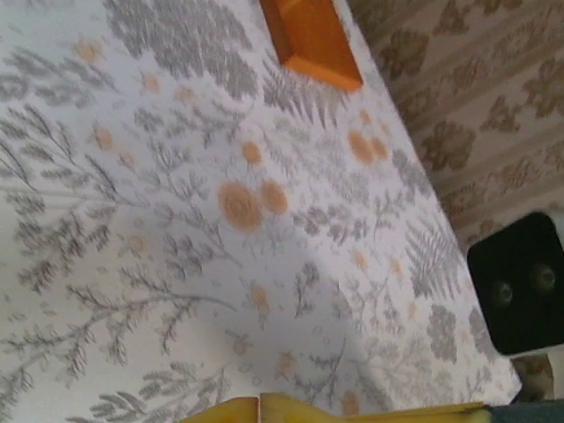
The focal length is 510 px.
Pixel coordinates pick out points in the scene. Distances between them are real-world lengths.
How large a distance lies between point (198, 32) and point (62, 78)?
0.489 feet

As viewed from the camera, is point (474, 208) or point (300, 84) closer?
point (300, 84)

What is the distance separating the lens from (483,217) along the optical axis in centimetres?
64.9

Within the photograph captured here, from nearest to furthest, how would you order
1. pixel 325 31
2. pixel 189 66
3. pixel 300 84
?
pixel 189 66 → pixel 300 84 → pixel 325 31

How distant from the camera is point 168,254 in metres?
0.296

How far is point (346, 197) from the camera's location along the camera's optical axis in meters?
0.472

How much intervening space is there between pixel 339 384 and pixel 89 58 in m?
0.277

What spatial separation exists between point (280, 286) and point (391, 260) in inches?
6.55

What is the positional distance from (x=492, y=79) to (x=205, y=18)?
14.98 inches

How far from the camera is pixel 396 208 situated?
1.759 ft

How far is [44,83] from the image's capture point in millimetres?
282

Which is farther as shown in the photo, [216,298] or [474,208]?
[474,208]

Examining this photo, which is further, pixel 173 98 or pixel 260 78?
pixel 260 78

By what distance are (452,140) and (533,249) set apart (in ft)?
1.754

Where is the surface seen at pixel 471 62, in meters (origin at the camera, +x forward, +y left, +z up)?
(0.648, -0.234, 0.184)

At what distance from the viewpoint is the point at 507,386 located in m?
0.557

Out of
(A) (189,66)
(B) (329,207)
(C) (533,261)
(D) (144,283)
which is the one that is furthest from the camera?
(B) (329,207)

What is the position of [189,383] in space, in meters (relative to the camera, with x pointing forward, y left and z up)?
(0.268, 0.051, -0.094)

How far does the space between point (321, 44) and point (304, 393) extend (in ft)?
1.164

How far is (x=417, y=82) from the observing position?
69.1 centimetres

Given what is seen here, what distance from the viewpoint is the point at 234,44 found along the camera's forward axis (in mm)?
444

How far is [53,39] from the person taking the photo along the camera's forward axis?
0.300m

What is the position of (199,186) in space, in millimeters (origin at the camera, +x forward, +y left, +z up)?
(338, 56, 16)
